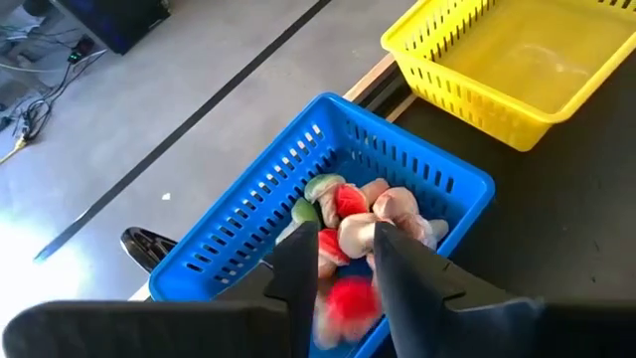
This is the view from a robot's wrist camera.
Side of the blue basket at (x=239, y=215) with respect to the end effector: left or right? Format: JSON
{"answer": "left"}

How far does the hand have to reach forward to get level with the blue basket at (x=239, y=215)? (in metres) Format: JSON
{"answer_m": 0.083}

